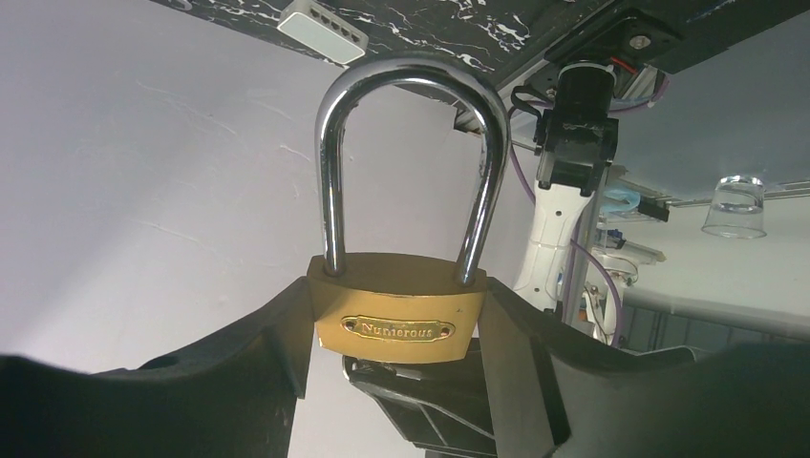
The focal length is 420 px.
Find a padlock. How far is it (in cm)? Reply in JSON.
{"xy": [397, 302], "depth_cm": 12.5}
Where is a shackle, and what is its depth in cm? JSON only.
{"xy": [406, 69], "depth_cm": 9.3}
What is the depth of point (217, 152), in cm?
67.4
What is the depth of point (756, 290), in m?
2.04
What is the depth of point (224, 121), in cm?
67.7
